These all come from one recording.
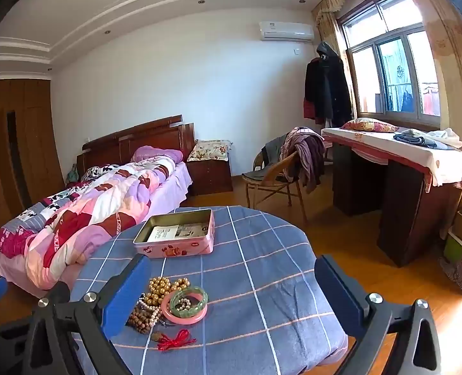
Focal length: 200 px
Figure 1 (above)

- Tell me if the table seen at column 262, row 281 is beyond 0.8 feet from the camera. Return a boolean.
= True
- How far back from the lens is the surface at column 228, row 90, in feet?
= 8
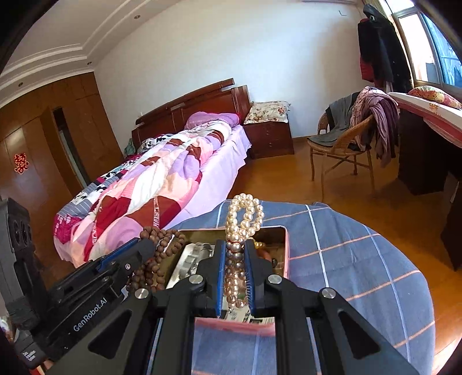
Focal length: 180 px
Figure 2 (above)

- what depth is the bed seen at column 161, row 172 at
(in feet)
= 3
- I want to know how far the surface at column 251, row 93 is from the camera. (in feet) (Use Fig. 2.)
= 6
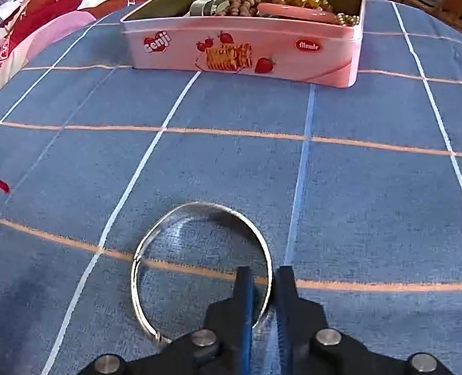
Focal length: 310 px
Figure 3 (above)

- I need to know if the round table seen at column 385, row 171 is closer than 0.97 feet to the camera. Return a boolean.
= True
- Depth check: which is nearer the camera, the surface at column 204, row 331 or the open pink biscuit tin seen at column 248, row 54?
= surface at column 204, row 331
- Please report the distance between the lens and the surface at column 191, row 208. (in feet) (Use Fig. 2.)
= 3
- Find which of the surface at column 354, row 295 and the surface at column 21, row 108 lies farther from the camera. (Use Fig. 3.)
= surface at column 21, row 108
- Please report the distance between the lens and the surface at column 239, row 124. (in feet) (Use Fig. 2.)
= 6
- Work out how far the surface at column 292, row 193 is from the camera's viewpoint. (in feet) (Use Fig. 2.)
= 5
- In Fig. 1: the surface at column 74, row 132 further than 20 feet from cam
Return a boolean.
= False
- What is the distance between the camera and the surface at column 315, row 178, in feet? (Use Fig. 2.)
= 5
